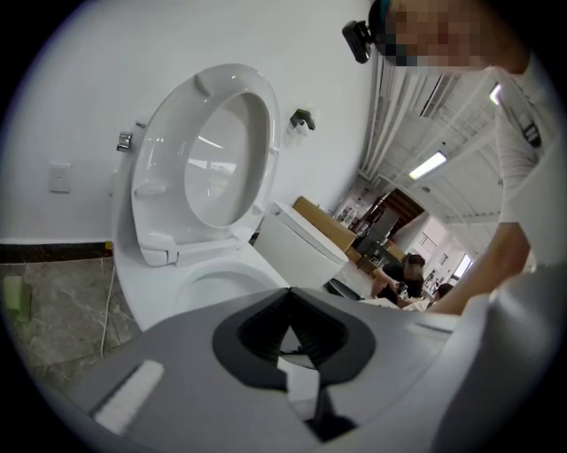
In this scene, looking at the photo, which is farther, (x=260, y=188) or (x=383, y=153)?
(x=383, y=153)

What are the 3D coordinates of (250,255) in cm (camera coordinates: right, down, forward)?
(-11.8, 9.7, 43.4)

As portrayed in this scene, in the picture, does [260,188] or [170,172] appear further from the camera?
[260,188]

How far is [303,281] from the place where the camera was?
0.90 metres

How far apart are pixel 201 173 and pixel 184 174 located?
3.69 inches

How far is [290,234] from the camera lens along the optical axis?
89.9 cm

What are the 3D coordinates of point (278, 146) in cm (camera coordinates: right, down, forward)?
(-2.2, -25.1, 38.0)

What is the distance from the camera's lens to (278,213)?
934 mm

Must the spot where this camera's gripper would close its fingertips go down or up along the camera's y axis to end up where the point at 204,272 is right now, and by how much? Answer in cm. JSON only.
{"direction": "down", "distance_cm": 6.0}

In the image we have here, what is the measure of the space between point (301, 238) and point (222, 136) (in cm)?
71.6

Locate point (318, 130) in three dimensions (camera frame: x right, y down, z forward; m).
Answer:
(0.291, -0.852, 1.013)

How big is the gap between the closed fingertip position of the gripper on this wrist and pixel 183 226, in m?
0.24

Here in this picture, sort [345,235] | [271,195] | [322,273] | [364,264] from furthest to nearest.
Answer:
[364,264] > [345,235] > [271,195] > [322,273]

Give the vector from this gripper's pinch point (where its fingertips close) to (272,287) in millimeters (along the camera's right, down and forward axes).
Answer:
(-48, 134, 279)

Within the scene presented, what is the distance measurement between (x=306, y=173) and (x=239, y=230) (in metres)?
1.19

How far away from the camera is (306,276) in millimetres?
878

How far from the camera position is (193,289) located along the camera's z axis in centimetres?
31.2

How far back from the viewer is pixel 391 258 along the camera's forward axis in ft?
10.45

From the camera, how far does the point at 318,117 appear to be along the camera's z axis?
0.76m

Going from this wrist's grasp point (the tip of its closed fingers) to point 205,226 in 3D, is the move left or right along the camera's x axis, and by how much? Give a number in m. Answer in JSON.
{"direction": "left", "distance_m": 0.175}

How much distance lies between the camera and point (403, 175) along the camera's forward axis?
2807mm

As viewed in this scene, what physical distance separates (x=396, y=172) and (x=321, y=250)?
4.03m

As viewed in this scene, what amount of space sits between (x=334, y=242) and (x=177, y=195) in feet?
4.92

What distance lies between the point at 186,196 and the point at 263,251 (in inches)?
33.52

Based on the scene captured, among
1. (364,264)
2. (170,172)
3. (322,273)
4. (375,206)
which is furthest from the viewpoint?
(375,206)

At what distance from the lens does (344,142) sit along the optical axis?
1590 mm

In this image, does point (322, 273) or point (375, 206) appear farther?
point (375, 206)
